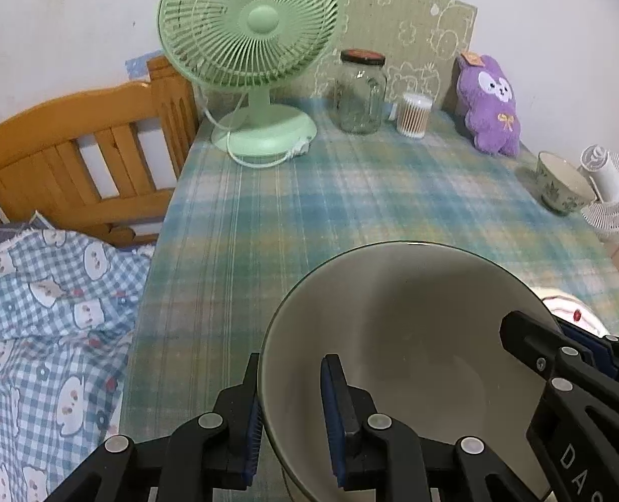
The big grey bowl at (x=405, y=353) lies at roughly 0.139 meters from the camera.
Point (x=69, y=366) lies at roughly 0.363 meters from the camera.
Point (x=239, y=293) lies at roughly 0.278 meters from the camera.
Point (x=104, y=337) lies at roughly 0.446 meters from the camera.
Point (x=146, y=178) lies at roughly 0.623 meters from the camera.
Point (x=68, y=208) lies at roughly 0.625 meters from the camera.
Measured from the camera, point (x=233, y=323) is 0.257 meters away.
